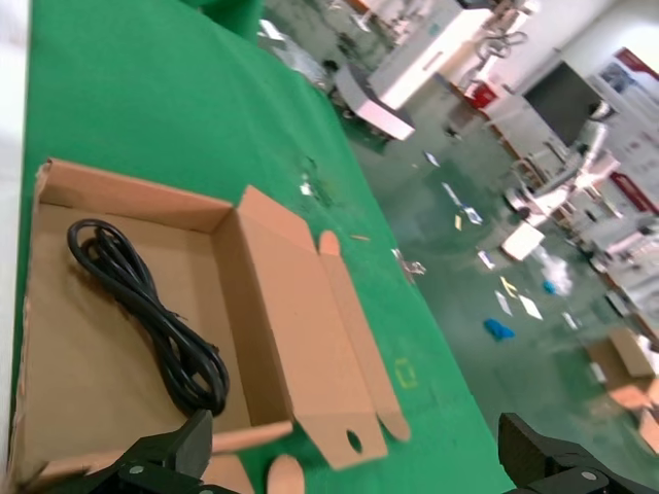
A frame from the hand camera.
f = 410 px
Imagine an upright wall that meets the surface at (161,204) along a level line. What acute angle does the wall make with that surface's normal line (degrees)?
87

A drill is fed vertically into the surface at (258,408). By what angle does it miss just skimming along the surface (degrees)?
4

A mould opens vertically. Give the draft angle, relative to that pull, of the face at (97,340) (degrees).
89

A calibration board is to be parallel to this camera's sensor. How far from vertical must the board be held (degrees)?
31

